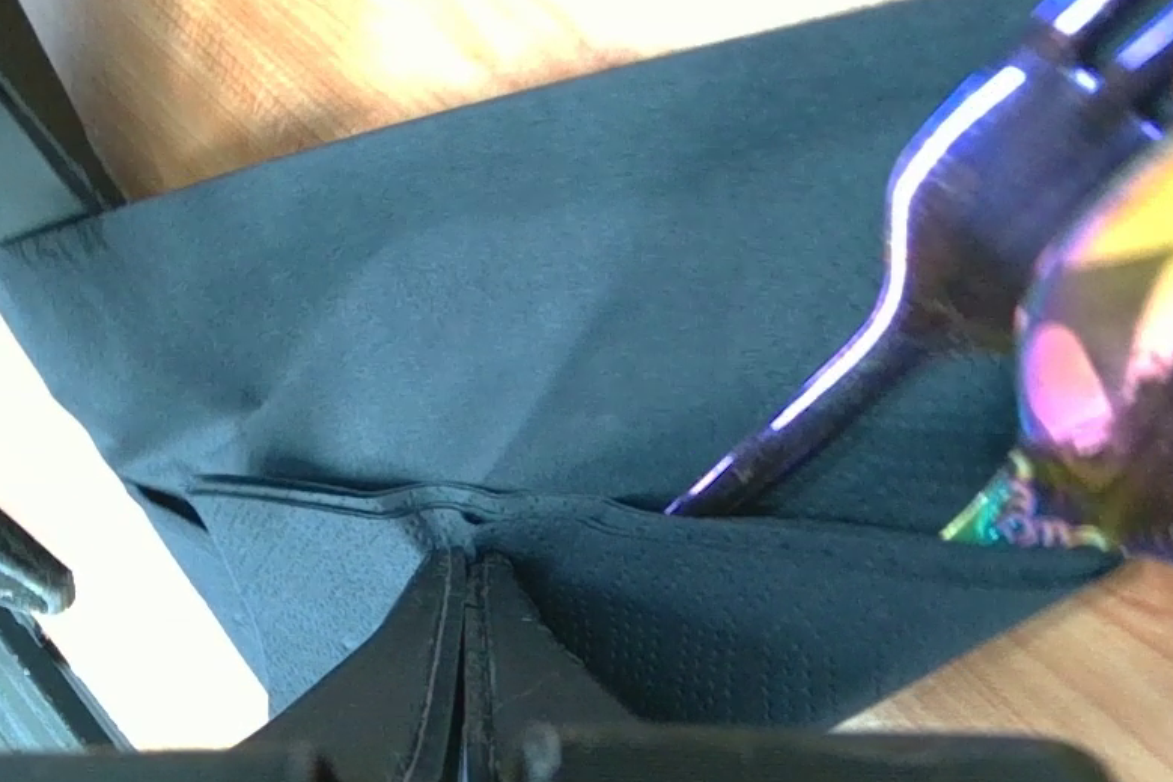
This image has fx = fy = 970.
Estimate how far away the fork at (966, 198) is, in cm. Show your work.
True size ≈ 1.4 cm
Endpoints: (906, 151), (1037, 254)
Size in the image = √((1037 - 906)² + (254 - 151)²) = 167 px
Distance from the camera = focal length · true size / size in the image = 970 · 1.4 / 167 = 8.1 cm
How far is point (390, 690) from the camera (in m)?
0.09
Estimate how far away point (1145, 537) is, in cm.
8.2
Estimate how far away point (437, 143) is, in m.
0.12
